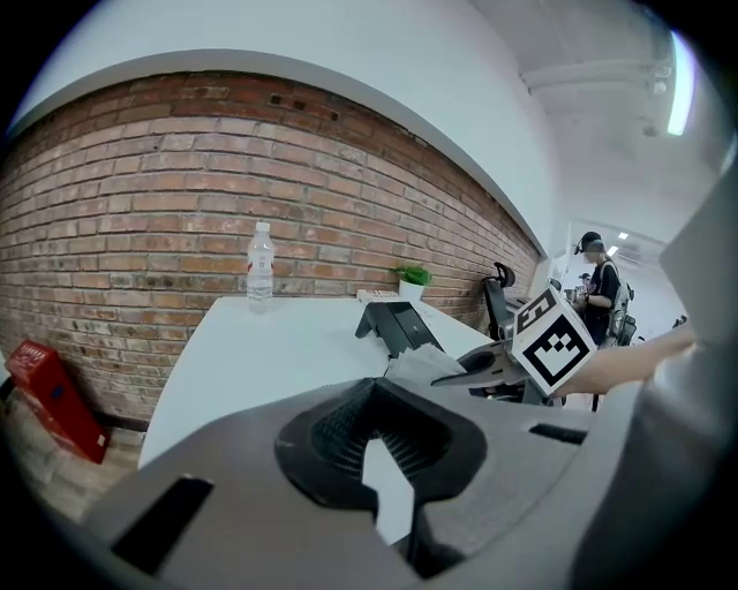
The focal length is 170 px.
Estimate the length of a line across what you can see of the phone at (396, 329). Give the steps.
True size ≈ 16.0 cm
Opposite edges: (356, 329), (429, 329)
Apparent size = 429 - 356 = 73 px
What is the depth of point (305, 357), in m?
0.30
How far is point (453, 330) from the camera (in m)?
0.55
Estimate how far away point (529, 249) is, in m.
1.62
